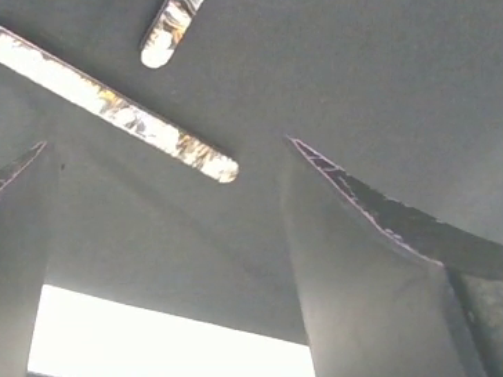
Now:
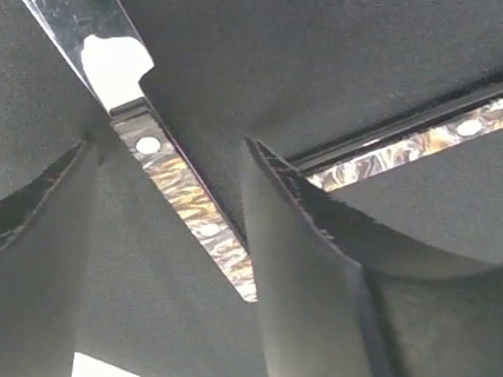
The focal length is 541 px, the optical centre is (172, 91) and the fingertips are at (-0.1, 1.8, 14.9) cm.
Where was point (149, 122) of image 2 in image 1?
[7, 39]
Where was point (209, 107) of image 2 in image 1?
[43, 4]
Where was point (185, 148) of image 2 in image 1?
[54, 51]
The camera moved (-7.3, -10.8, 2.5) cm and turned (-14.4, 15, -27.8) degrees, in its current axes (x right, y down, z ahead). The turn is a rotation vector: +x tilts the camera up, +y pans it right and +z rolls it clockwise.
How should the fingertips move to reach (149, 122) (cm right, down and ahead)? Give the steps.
Same point in image 1: (7, 39)
Lens distortion: small
With the camera's turn undone = (7, 39) rotated by (14.4, -15, 27.8) degrees = (-90, -243)
Parallax in y = -243 - 122 = -365 px
Pixels from centre = -243 - 91 = -334 px
Depth = (focal length * move down - pixels from centre * move ahead) / parallax = (541 * (-10.8) - (-334) * 2.5) / (-365) = (-5842.8 - (-835)) / (-365) = -5007.8 / (-365) = 13.7 cm
Right of the camera = (x - centre x) * depth / focal length = (149 - 172) * 13.7 / 541 = -0.6 cm
Down from the camera = (y - centre y) * depth / focal length = (122 - 91) * 13.7 / 541 = 0.8 cm
From the fingertips = (right, down, depth) - fingertips = (-0.6, 0.8, 13.7) - (-0.1, 1.8, 14.9) = (-0.5, -1.0, -1.2) cm
Between the fingers? maybe
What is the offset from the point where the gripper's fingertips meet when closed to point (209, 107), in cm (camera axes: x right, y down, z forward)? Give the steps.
Same point in image 1: (43, 4)
Lens distortion: small
With the camera's turn undone = (43, 4) rotated by (14.4, -15, 27.8) degrees = (-30, -256)
Parallax in y = -256 - 107 = -363 px
Pixels from centre = -256 - 91 = -347 px
Depth = (focal length * move down - pixels from centre * move ahead) / parallax = (541 * (-10.8) - (-347) * 2.5) / (-363) = (-5842.8 - (-867.5)) / (-363) = -4975.3 / (-363) = 13.7 cm
Right of the camera = (x - centre x) * depth / focal length = (209 - 172) * 13.7 / 541 = 0.9 cm
Down from the camera = (y - centre y) * depth / focal length = (107 - 91) * 13.7 / 541 = 0.4 cm
From the fingertips = (right, down, depth) - fingertips = (0.9, 0.4, 13.7) - (-0.1, 1.8, 14.9) = (1.0, -1.4, -1.2) cm
Between the fingers? no
